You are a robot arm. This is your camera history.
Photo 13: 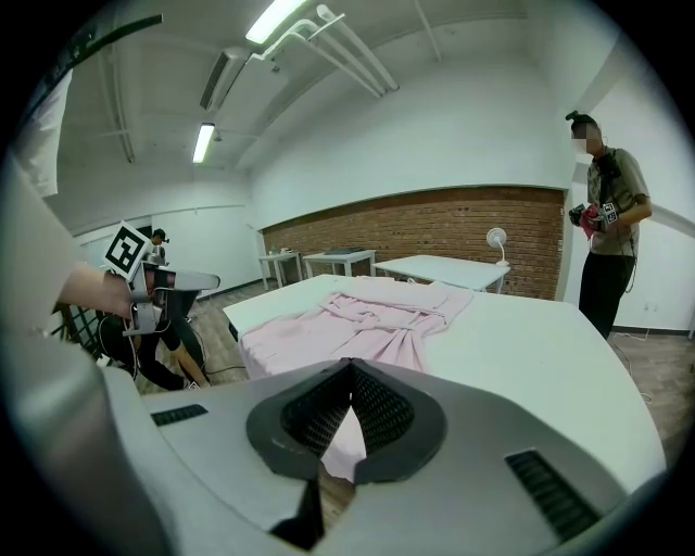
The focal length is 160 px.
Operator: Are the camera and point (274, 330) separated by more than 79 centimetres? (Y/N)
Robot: N.
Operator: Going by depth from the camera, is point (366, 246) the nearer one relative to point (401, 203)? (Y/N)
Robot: N.
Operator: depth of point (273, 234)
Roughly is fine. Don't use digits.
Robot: Three hundred sixty-seven centimetres.
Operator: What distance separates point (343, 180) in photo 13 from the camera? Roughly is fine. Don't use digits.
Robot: Two hundred four centimetres.
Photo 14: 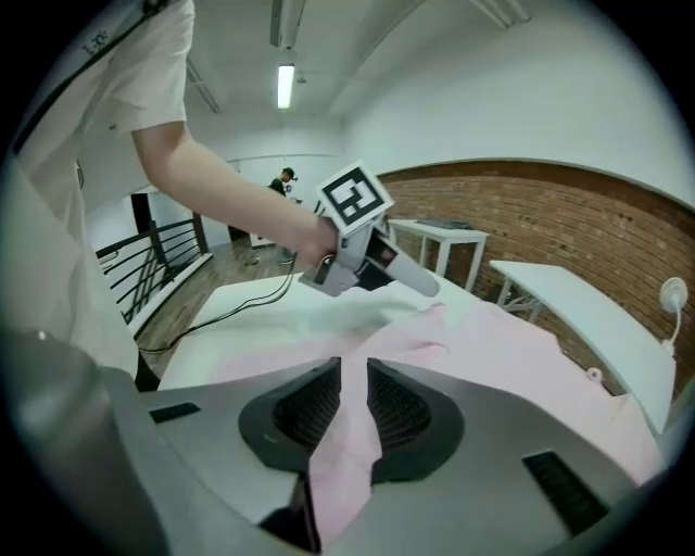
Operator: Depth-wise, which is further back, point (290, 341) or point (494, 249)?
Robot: Point (494, 249).
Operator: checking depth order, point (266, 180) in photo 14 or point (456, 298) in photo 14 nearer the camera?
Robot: Point (456, 298) in photo 14.
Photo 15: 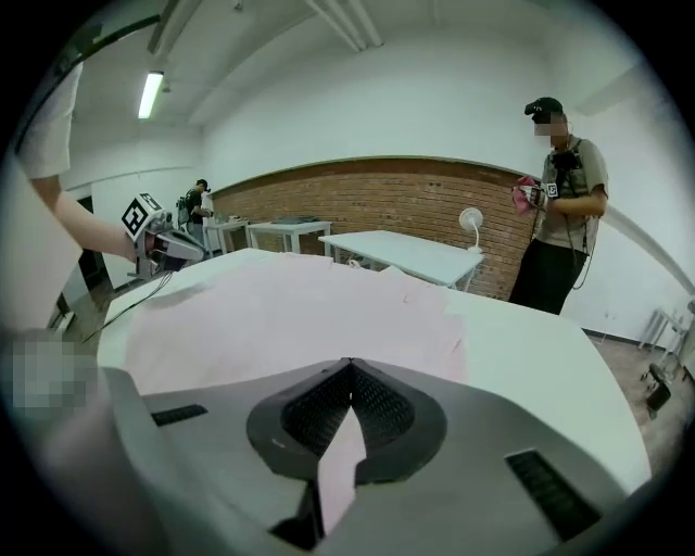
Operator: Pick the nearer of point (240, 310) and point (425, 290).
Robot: Point (240, 310).
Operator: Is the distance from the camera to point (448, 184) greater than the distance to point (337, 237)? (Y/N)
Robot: Y.
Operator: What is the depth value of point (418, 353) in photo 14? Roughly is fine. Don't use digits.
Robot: Twenty centimetres.
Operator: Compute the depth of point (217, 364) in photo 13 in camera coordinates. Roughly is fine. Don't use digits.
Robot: One hundred twenty centimetres.
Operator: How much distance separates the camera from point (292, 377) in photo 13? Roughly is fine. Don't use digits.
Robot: Eight centimetres.
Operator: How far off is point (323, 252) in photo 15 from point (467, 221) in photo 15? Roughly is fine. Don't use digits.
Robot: One hundred sixty-three centimetres.
